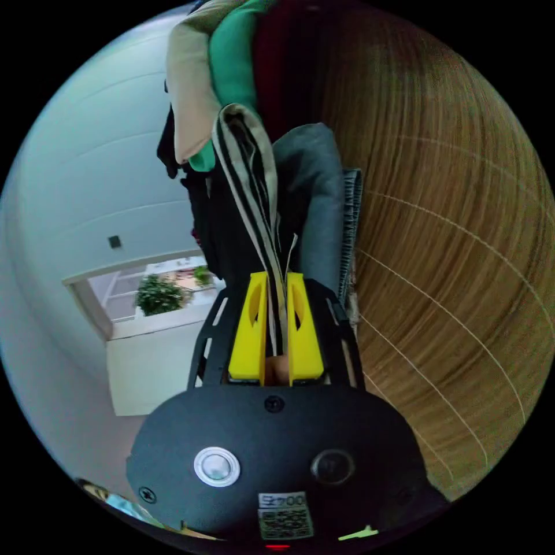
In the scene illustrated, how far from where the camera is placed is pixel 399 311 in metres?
0.15

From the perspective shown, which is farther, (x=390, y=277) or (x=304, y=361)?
(x=390, y=277)

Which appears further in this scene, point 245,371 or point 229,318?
point 229,318

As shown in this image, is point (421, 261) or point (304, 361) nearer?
point (304, 361)

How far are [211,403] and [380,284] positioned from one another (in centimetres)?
19.5

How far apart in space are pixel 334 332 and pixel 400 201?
0.511 ft

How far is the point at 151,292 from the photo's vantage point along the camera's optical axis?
57.99 inches

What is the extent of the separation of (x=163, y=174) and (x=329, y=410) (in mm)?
1384

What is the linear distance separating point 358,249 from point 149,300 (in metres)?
2.02

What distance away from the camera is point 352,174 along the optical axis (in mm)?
159

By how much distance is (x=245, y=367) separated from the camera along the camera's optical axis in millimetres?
62

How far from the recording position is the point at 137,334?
117.9 centimetres

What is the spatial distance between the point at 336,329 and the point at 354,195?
0.550 ft

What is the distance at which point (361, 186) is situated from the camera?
160 millimetres

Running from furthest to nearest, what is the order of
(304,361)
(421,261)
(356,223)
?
1. (356,223)
2. (421,261)
3. (304,361)

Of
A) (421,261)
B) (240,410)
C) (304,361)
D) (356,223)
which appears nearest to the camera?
(240,410)

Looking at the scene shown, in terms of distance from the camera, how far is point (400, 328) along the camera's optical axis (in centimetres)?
15.3

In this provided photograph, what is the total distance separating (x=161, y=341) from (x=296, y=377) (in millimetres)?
1725

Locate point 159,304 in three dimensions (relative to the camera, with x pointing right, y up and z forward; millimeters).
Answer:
(-1358, -254, 1536)

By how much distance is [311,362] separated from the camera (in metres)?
0.06

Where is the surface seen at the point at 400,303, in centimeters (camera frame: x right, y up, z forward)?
(13.6, -2.4, 15.1)

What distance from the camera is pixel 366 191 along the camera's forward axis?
0.16 m

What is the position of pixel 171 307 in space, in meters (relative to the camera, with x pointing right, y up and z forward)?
(-1.251, -0.299, 1.620)
